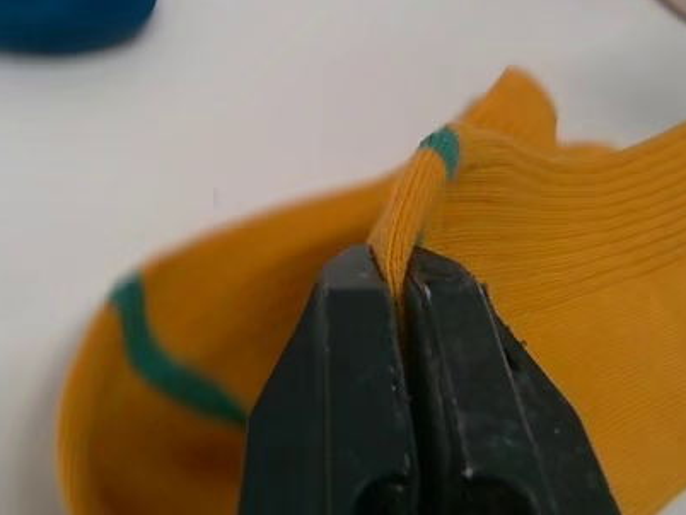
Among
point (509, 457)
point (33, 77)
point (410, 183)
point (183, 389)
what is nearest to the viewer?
point (509, 457)

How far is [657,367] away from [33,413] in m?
0.12

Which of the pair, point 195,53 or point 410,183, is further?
point 195,53

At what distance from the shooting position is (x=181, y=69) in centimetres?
18.0

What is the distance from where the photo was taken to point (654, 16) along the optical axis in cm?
35.7

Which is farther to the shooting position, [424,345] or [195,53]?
[195,53]

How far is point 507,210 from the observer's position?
0.13m

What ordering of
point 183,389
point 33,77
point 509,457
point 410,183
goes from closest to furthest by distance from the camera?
point 509,457 → point 410,183 → point 183,389 → point 33,77

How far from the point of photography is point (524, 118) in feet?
0.73

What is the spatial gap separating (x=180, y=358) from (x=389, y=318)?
0.06 meters

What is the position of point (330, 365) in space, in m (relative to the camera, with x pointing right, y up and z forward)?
(-0.001, -0.010, 0.067)

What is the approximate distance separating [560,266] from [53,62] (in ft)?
0.42

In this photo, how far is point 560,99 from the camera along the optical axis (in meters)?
0.26

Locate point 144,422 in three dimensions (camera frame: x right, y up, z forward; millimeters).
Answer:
(-33, -27, 112)

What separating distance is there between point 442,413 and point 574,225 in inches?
3.47

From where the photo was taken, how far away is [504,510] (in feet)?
0.20

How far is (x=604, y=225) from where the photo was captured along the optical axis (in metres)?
0.14

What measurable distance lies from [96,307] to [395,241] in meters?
0.07

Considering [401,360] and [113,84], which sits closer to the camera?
[401,360]

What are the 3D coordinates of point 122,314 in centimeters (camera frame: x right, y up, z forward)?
(-3.9, -1.0, 11.8)

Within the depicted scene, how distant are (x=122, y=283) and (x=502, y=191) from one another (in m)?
0.07

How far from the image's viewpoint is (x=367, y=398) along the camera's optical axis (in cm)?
6.4

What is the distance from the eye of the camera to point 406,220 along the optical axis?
89 mm
